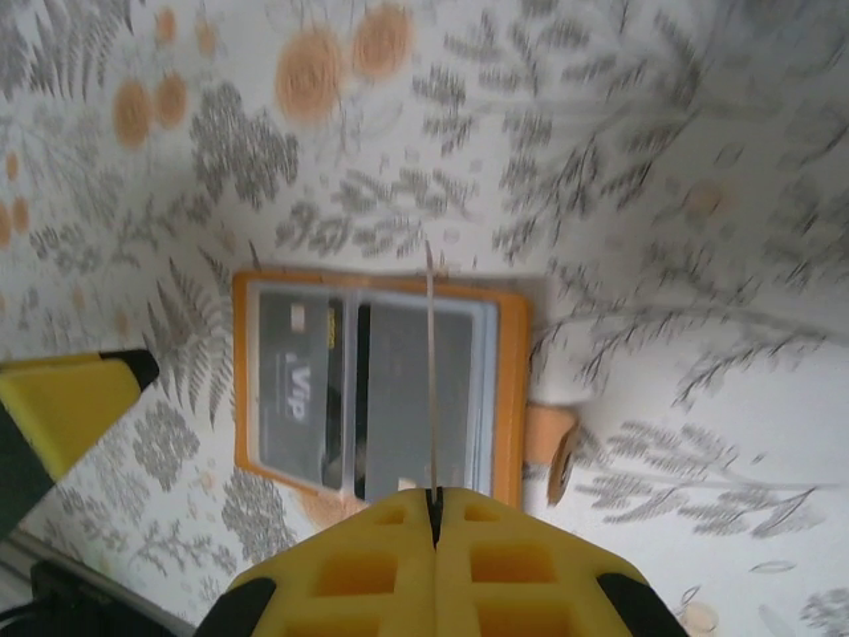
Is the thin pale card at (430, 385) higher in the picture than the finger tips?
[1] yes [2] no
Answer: 1
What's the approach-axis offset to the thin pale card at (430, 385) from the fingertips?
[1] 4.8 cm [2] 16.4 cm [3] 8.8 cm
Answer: 3
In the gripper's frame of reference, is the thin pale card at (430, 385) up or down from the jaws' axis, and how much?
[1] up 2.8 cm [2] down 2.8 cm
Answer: 2
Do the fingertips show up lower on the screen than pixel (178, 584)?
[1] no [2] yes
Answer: 1
